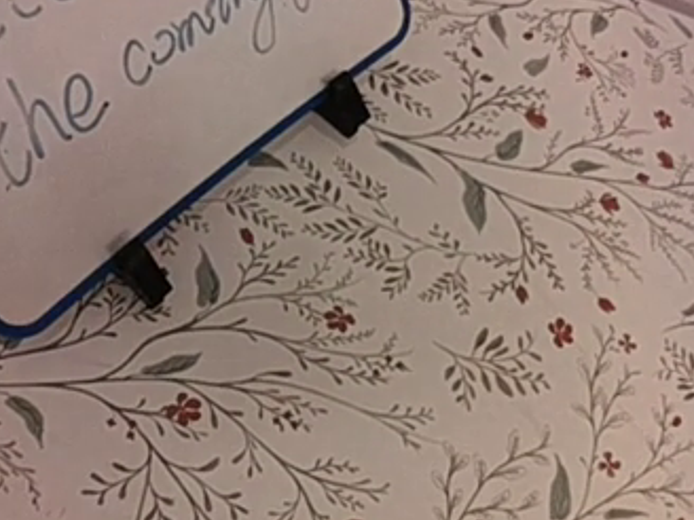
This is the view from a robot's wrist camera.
The 3D distance between the surface at column 521, row 495 and the surface at column 125, row 299 comes to 21.9 centimetres.
The distance separating the surface at column 151, row 117 and the surface at column 540, row 30 is roughly 31.0 centimetres.
In camera coordinates, the surface at column 206, row 26 has a depth of 32.8 centimetres.
Seen from the camera, the surface at column 151, row 117 lies at a depth of 32.0 centimetres.
The actual distance between the surface at column 206, row 26 and the surface at column 604, row 142 is close to 28.0 centimetres.
The distance between the lens and the surface at column 604, row 142 is 46.5 centimetres.
The camera is separated from the surface at column 540, row 30 by 49.8 centimetres.
